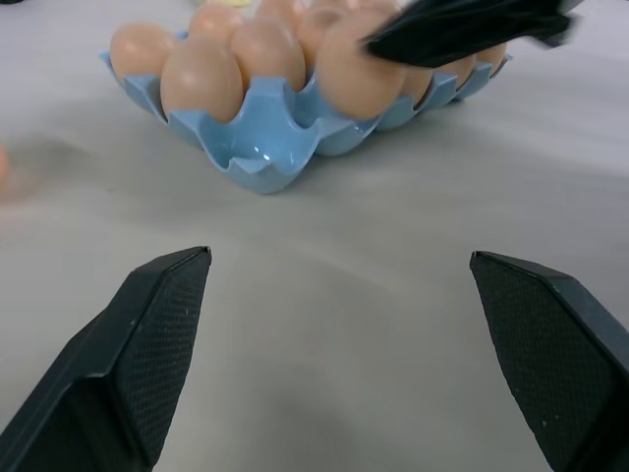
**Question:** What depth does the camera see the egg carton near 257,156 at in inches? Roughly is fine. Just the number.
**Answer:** 7

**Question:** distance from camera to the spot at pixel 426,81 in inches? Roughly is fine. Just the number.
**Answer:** 8

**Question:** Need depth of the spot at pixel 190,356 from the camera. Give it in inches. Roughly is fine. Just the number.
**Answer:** 3

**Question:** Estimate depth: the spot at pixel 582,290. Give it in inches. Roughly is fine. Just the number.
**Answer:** 3

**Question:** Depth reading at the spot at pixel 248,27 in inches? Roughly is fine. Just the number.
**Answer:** 7

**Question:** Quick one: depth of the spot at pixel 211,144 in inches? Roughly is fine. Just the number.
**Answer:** 7

